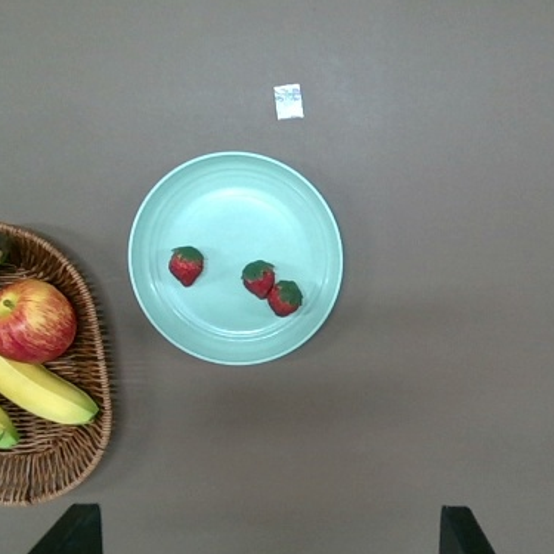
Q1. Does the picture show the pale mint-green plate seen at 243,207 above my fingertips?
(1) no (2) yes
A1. 2

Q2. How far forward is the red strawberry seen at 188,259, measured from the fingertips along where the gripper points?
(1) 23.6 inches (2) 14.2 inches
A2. 2

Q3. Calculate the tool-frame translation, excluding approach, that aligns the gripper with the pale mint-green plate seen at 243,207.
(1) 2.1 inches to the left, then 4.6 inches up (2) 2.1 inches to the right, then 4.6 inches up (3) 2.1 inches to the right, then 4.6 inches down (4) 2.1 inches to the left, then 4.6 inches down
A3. 1

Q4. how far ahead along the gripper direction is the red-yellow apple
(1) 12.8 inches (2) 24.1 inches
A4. 1

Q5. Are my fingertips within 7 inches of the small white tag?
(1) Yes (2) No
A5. 2

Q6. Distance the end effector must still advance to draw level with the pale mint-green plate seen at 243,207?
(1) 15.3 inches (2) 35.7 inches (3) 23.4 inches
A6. 1

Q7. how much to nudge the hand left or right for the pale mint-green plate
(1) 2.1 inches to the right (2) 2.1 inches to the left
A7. 2

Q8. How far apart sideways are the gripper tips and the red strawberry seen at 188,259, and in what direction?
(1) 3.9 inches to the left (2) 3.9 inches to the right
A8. 1

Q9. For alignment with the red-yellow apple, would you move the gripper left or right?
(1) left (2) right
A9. 1

